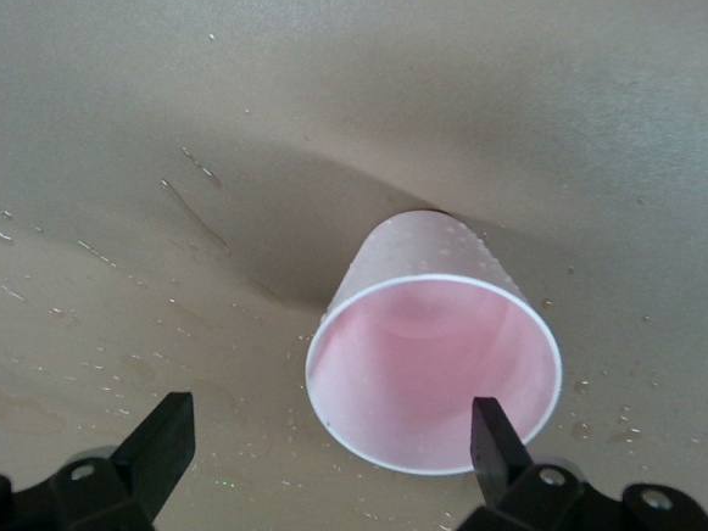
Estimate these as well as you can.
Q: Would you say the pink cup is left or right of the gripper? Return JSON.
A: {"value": "right"}
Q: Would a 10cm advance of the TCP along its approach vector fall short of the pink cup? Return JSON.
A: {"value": false}
